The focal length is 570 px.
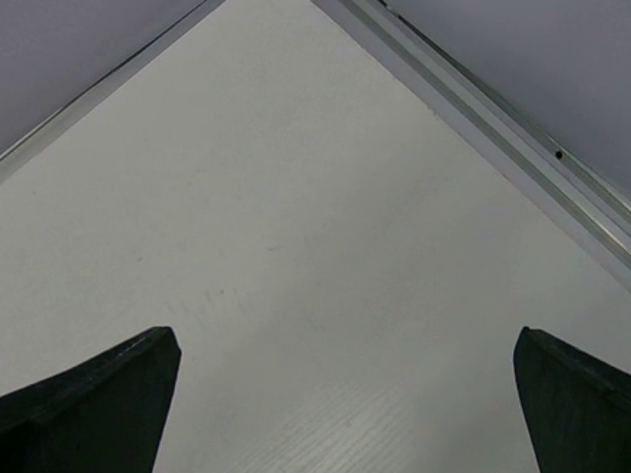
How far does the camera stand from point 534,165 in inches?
18.24

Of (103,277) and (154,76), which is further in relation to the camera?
(154,76)

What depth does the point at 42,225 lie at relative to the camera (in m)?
0.533

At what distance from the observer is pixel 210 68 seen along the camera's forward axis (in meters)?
0.550

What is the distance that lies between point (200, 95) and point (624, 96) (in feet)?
1.183

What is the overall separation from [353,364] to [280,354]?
5.8 centimetres

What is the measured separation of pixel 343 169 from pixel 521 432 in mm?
248

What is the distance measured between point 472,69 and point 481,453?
0.331 metres

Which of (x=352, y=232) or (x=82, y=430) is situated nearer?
(x=82, y=430)

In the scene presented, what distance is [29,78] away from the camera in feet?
1.809

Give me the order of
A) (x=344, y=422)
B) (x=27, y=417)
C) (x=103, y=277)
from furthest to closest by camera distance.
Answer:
1. (x=103, y=277)
2. (x=344, y=422)
3. (x=27, y=417)

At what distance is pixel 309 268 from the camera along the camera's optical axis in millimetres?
458

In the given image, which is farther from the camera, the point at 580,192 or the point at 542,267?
the point at 580,192

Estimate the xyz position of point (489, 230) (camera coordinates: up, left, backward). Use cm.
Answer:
(0.5, -13.6, -43.5)

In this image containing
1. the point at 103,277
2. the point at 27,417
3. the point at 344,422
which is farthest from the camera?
the point at 103,277

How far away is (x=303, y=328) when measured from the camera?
44.2 cm

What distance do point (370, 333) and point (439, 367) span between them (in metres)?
0.058

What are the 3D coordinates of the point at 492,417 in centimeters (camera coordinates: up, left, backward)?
(-12.8, -12.6, -38.9)

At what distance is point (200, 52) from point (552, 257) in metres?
0.377

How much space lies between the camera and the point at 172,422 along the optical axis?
1.448 feet

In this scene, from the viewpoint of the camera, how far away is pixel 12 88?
548mm

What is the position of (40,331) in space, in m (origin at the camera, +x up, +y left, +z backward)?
(-0.083, 0.238, -0.495)

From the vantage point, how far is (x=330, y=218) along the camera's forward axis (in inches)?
18.46
